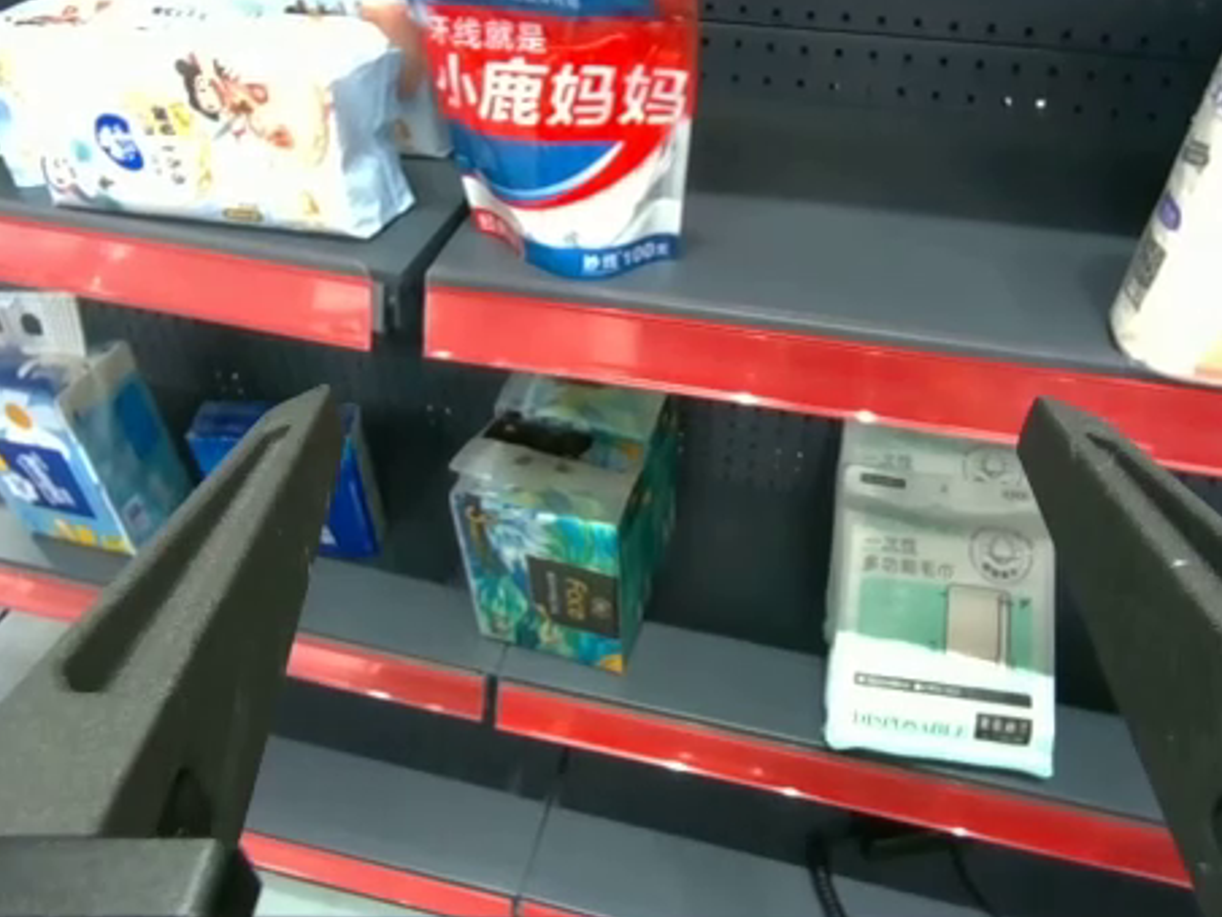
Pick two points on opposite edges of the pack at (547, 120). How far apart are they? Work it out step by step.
True span ≈ 12.5 cm
Edge pixels: (450, 120), (690, 120)
Span in pixels = 690 − 450 = 240 px
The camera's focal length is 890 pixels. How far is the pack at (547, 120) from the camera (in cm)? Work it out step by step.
Depth = focal length × true span / span in pixels = 890 × 12.5 / 240 = 46.4 cm
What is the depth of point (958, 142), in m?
0.622
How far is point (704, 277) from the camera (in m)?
0.488
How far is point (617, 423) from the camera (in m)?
0.696
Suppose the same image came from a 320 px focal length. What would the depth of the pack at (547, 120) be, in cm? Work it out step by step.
Depth = focal length × true span / span in pixels = 320 × 12.5 / 240 = 16.7 cm
